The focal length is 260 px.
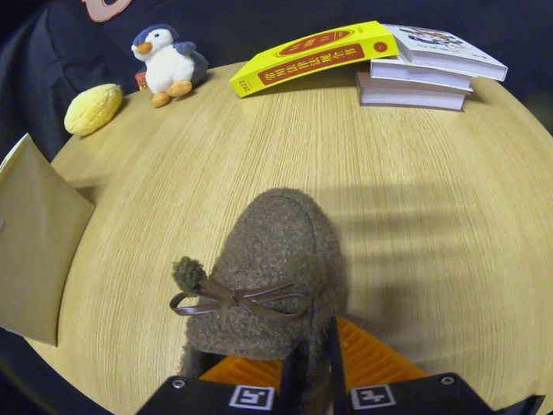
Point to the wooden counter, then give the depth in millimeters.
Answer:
(468, 223), 187 millimeters

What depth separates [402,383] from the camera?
0.199ft

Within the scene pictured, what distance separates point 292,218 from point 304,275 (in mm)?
47

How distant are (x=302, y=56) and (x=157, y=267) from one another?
0.359m

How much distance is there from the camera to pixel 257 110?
1.191ft

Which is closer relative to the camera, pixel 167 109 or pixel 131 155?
pixel 131 155

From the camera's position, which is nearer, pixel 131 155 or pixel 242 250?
pixel 242 250

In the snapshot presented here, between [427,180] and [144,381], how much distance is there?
1.198 ft

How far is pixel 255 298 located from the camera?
0.399 ft

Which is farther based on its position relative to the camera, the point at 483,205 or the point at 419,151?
the point at 419,151

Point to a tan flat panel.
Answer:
(23,254)

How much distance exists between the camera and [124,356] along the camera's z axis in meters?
0.181

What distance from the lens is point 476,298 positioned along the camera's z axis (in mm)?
147

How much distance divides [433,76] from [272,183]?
0.928 ft

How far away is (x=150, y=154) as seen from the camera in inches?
14.40

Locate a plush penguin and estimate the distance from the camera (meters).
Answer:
(167, 66), 0.415 meters

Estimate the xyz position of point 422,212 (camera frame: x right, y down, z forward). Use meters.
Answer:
(0.132, 0.005, 0.206)

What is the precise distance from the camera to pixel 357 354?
3.75 inches

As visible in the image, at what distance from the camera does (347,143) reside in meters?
0.279

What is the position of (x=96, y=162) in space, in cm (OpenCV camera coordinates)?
(-36.7, -10.7, 41.5)

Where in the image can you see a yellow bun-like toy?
(93, 109)
